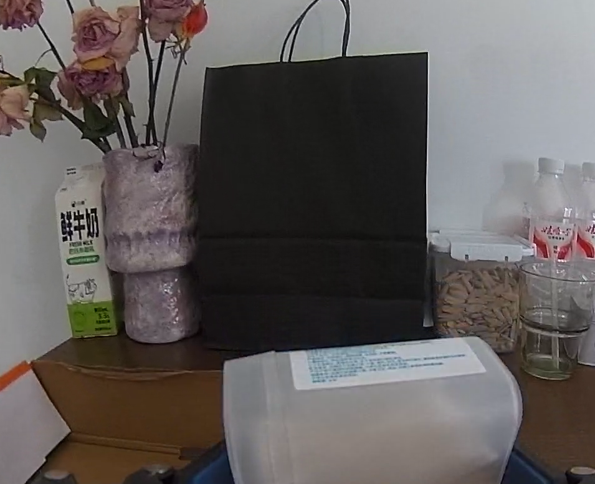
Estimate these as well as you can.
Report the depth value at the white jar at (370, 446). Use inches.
around 3.8 in
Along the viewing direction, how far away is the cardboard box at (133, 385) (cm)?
around 31.3 cm
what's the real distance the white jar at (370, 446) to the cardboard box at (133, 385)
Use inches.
around 10.3 in
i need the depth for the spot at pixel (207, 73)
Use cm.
around 51.2 cm
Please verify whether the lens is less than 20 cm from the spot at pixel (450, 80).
nope
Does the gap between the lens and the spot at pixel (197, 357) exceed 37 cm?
yep
